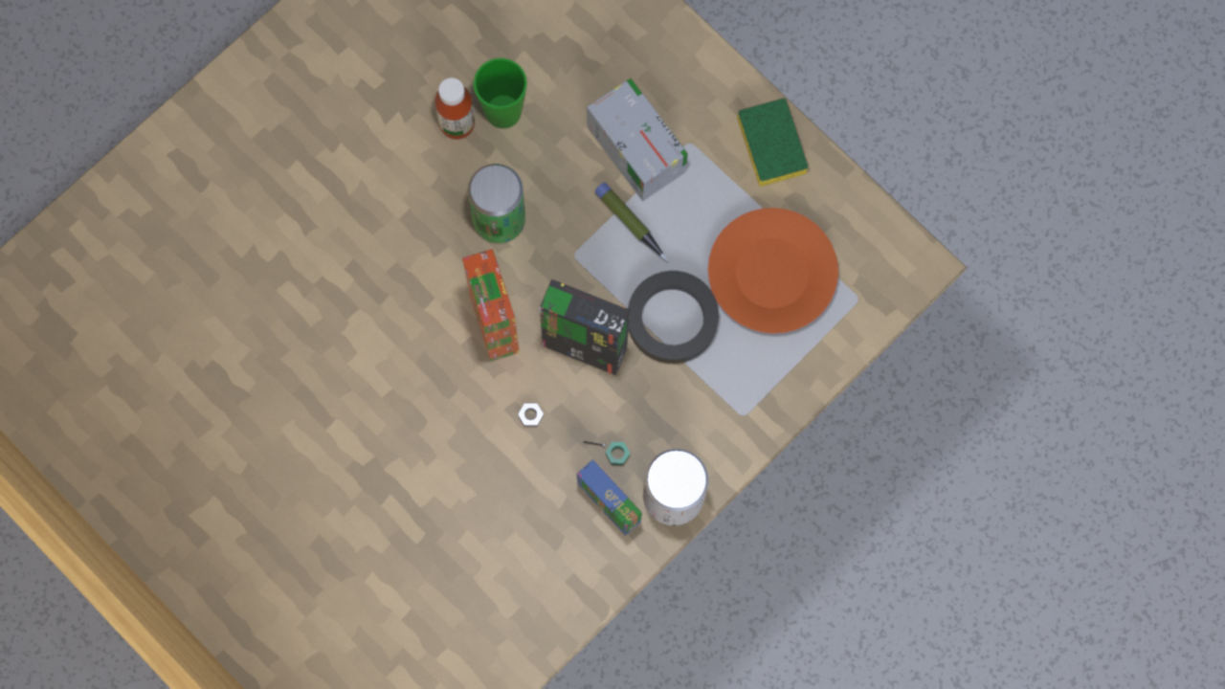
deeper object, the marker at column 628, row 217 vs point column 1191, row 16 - Point column 1191, row 16
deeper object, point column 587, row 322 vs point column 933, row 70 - Point column 933, row 70
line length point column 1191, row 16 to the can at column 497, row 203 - 1.52 metres
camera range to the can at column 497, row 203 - 2.62 metres
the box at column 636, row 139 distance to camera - 2.69 metres
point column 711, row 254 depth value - 2.71 metres
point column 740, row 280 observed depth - 2.72 metres
